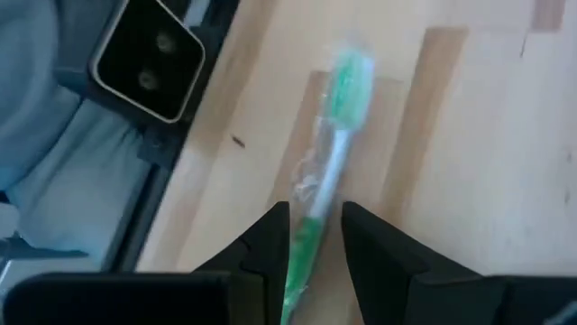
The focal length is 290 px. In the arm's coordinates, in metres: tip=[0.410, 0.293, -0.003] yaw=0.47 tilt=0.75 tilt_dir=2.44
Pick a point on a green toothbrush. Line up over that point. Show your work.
Green toothbrush: pixel (347, 103)
Where the gripper would land: (318, 213)
Error right in the image ≈ 0.014 m
Error up in the image ≈ 0.045 m
Image right, in the arm's axes = (cos(yaw), sin(yaw)) = (cos(0.47), sin(0.47)) = (0.892, 0.453)
Image up, in the arm's axes = (-sin(yaw), cos(yaw)) = (-0.453, 0.892)
Move = error right · image right + error up · image up = 0.014 · (0.892, 0.453) + 0.045 · (-0.453, 0.892) = (-0.008, 0.046) m
Target = tip + move = (0.410, 0.293) + (-0.008, 0.046) = (0.402, 0.339) m
Distance to move = √((-0.008)² + 0.046²) = 0.047 m
Lined up before the move (within 0.02 m)? 0.047 ≥ 0.02, so no
